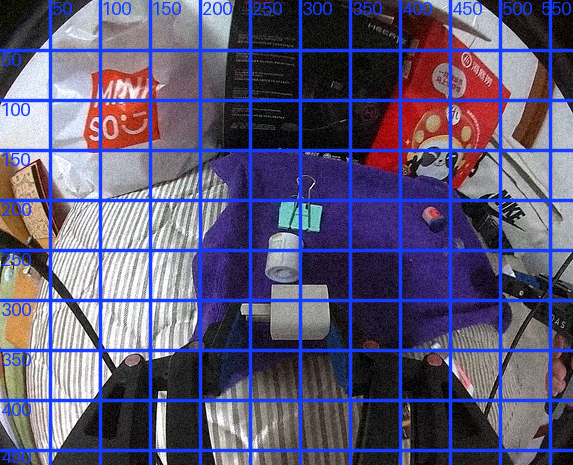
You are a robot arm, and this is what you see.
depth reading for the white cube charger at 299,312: 9.8 centimetres
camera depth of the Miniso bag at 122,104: 11.9 centimetres
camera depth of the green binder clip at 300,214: 21.2 centimetres
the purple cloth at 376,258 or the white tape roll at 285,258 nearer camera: the white tape roll
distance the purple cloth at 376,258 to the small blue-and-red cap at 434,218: 12.7 centimetres
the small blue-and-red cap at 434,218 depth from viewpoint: 24.8 centimetres
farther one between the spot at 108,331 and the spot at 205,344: the spot at 108,331
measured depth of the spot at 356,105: 22.4 centimetres
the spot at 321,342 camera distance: 15.7 centimetres
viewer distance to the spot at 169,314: 15.6 centimetres
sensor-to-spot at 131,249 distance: 18.3 centimetres
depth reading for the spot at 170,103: 14.6 centimetres
